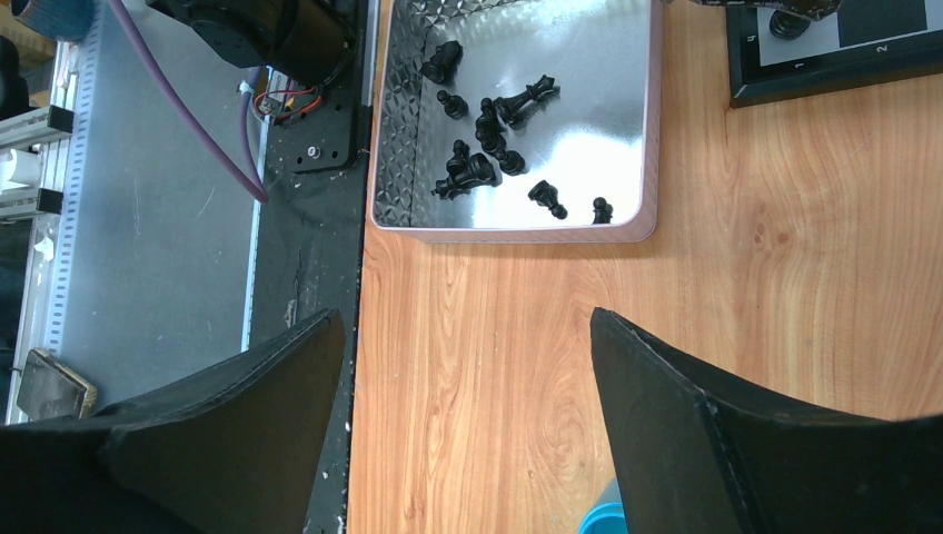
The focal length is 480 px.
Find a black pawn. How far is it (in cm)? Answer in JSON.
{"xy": [542, 194], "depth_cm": 29.7}
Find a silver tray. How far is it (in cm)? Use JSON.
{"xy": [587, 41], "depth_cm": 30.7}
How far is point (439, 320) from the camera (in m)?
0.34
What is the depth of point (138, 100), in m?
0.56
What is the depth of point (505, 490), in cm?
30.3
